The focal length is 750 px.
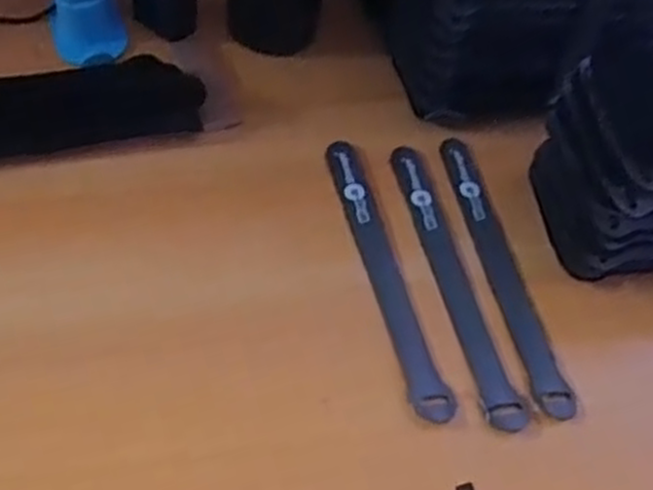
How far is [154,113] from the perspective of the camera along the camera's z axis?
0.515 m

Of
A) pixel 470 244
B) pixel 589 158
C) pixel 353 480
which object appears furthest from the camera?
pixel 470 244

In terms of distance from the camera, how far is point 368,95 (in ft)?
1.874

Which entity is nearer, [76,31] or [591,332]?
[591,332]

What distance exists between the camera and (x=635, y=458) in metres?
0.439

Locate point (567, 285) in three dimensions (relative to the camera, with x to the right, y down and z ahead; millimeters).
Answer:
(145, 25, 477)

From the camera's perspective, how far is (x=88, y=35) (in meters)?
0.557

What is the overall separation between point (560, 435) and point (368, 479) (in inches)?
4.47

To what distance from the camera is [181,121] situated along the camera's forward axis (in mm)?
516

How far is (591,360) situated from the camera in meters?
0.453

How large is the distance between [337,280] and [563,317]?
13.4cm

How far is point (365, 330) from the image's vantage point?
17.32 inches

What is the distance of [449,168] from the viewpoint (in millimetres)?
529

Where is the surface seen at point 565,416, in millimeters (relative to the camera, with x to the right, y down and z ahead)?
(130, 95, 429)

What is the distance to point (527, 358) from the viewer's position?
0.449 meters

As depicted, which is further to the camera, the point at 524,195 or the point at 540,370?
the point at 524,195

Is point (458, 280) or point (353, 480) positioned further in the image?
point (458, 280)

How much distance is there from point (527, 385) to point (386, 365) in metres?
0.079

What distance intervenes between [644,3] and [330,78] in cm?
21.3

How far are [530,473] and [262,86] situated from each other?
32.4 centimetres

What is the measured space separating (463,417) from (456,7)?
0.258m

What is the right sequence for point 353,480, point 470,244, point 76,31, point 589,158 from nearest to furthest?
point 353,480 → point 589,158 → point 470,244 → point 76,31

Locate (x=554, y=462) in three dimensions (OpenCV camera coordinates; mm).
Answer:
(121, 118, 419)
